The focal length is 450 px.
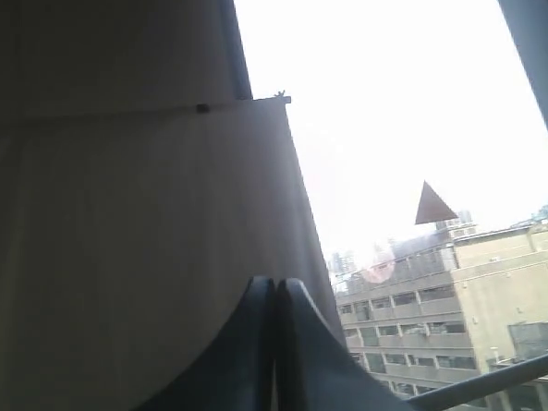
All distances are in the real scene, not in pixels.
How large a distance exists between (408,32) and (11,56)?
2.555 ft

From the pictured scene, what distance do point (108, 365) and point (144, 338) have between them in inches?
2.10

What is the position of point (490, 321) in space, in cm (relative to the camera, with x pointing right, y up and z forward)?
(40.0, -21.5, 86.2)

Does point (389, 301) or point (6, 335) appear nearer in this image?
point (6, 335)

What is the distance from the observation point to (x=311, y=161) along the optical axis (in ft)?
2.774

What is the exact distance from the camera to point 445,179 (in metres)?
0.913

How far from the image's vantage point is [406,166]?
0.897 metres

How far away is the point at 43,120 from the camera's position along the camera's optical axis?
0.710 m

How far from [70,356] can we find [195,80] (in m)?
0.486

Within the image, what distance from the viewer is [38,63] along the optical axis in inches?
29.35

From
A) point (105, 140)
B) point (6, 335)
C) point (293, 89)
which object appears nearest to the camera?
point (6, 335)

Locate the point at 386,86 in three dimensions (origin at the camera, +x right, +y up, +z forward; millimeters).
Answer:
(234, 247, 934)

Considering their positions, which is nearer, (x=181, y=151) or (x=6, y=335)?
(x=6, y=335)

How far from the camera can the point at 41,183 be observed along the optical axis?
2.191 ft

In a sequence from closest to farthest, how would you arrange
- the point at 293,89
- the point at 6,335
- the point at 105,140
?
the point at 6,335, the point at 105,140, the point at 293,89

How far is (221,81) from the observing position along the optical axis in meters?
0.835

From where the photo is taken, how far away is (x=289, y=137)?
810 mm

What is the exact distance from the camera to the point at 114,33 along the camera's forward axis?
2.644 feet

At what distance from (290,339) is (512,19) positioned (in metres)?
1.223

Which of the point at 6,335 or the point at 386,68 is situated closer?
the point at 6,335

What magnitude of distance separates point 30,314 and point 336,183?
528 millimetres

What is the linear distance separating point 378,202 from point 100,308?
1.679ft

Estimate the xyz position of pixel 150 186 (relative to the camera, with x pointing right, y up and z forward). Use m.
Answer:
(-0.192, 0.030, 0.708)
